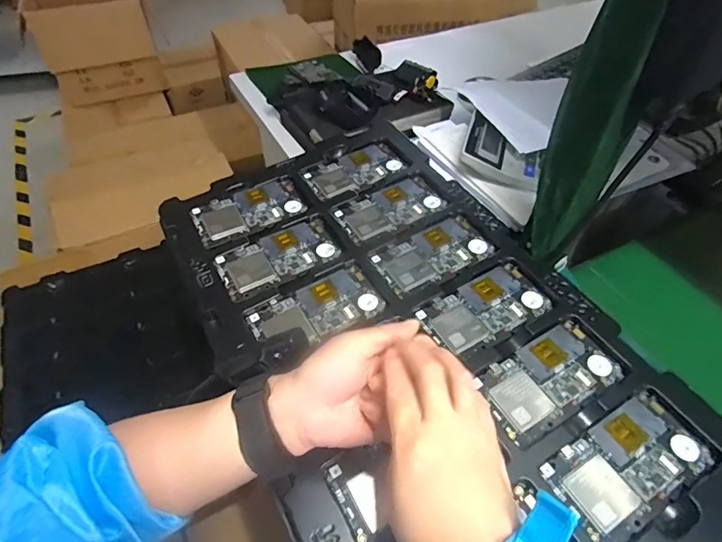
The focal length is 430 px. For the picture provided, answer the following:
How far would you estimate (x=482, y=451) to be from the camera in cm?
23.9

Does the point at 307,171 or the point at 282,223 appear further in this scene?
the point at 307,171

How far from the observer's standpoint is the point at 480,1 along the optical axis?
1.48m

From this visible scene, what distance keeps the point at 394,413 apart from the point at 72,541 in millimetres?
190

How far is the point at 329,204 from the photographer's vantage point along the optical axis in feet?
1.70

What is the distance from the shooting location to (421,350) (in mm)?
268

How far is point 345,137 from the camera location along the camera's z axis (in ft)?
1.93

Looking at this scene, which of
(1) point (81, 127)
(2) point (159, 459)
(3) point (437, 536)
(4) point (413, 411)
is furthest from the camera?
(1) point (81, 127)

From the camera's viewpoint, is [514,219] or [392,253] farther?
[514,219]

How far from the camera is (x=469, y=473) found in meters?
0.23

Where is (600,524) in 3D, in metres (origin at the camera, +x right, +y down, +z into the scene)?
(0.171, 0.181, 0.310)

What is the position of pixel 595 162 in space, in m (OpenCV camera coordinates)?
(0.211, -0.097, 0.391)

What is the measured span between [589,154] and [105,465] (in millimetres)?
448

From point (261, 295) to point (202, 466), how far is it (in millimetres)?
182

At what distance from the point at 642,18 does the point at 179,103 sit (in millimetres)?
1659

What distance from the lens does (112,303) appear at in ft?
2.69

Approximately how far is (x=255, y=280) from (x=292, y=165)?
0.19m

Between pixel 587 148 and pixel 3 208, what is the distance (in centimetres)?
187.5

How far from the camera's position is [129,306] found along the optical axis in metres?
0.81

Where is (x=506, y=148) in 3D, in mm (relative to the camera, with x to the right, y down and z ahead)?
(196, -164, 582)

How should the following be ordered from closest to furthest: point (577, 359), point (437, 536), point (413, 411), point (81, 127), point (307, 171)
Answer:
point (437, 536)
point (413, 411)
point (577, 359)
point (307, 171)
point (81, 127)

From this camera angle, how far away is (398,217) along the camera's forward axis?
0.50 meters

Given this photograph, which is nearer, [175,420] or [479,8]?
[175,420]
